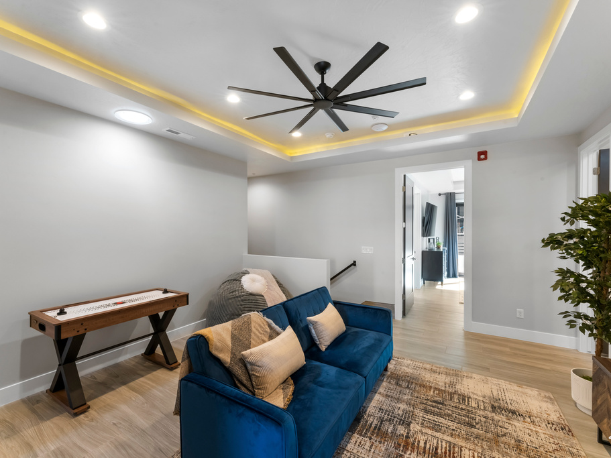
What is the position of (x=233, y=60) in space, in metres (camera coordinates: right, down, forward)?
(-0.59, -1.36, 2.27)

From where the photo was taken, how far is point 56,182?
256 centimetres

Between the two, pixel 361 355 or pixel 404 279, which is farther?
pixel 404 279

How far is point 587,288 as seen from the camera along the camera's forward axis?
7.58 feet

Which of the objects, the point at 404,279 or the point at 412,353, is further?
the point at 404,279

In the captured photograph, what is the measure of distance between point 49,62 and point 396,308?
482 centimetres

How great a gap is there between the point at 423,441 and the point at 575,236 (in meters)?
1.91

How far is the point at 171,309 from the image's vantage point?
2.90 meters

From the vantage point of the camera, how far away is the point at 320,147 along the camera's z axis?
4708 mm

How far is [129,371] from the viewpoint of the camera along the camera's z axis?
2.81m

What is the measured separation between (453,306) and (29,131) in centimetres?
632

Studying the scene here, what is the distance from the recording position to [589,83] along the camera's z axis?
2.27 m

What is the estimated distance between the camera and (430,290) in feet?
22.1

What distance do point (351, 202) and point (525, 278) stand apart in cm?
259

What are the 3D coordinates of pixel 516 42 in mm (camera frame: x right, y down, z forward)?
(1505, -1332, 2085)

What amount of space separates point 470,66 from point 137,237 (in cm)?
371

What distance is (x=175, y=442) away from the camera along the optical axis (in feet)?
6.18

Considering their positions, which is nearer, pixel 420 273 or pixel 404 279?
pixel 404 279

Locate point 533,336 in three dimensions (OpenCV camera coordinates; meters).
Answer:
(2.84, 1.34, 3.65)

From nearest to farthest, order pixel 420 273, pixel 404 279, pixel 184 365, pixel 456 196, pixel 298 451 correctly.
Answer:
1. pixel 298 451
2. pixel 184 365
3. pixel 404 279
4. pixel 420 273
5. pixel 456 196

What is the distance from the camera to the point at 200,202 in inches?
156

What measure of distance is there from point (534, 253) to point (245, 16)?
410 centimetres

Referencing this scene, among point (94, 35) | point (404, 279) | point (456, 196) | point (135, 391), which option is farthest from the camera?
point (456, 196)
